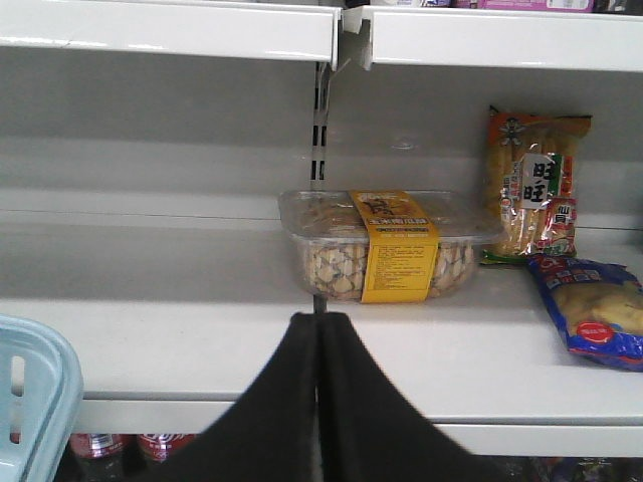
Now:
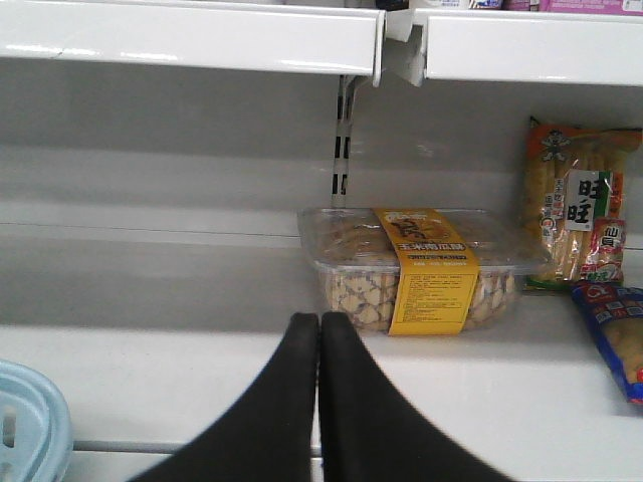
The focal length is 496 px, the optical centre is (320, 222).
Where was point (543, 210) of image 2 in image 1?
[502, 191]
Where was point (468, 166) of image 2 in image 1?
[436, 152]
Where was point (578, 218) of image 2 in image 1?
[533, 197]
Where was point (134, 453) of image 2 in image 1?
[131, 401]
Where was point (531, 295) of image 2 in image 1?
[492, 268]
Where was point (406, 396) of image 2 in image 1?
[374, 351]
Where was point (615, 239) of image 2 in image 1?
[567, 216]
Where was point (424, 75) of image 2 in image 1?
[371, 60]
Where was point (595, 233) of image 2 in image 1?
[549, 211]
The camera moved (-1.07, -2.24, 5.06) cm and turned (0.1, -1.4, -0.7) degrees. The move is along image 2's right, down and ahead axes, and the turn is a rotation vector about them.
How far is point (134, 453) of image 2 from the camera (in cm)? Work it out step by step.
Match in image 1: (131, 401)
Lens distortion: small
Corrected for the turn = (131, 401) rotated by (-0.1, 1.4, 0.7) degrees = (142, 398)
Disparity in y = 398 - 453 = -55 px
Pixels from centre = 398 - 222 = 176 px
Depth = (focal length · move down - pixels from centre · move ahead) / disparity = (496 · (-2.24) - 176 · 5.06) / (-55) = (-1111.04 - 890.56) / (-55) = -2001.6 / (-55) = 36.4 cm
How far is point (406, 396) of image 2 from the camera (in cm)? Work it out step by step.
Match in image 1: (374, 351)
Lens distortion: small
Corrected for the turn = (374, 351) rotated by (-0.1, 1.4, 0.7) degrees = (385, 353)
Disparity in y = 353 - 396 = -43 px
Pixels from centre = 353 - 222 = 131 px
Depth = (focal length · move down - pixels from centre · move ahead) / disparity = (496 · (-2.24) - 131 · 5.06) / (-43) = (-1111.04 - 662.86) / (-43) = -1773.9 / (-43) = 41.3 cm
